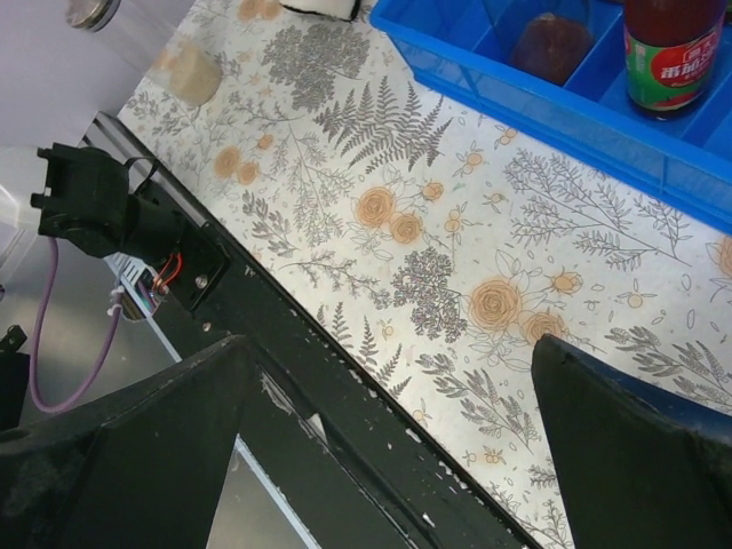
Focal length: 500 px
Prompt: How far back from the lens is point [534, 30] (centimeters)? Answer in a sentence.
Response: Point [534, 30] sits 36.4 centimeters from the camera.

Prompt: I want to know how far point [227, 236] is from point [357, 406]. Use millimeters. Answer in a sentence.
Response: Point [227, 236] and point [357, 406] sit about 249 millimeters from each other.

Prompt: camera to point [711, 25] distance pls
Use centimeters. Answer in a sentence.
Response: Point [711, 25] is at a depth of 26.5 centimeters.

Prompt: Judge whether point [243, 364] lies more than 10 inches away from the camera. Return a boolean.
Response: false

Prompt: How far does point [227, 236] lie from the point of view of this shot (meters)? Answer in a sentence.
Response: Looking through the camera, point [227, 236] is about 0.545 meters away.

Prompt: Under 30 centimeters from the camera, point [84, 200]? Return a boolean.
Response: false

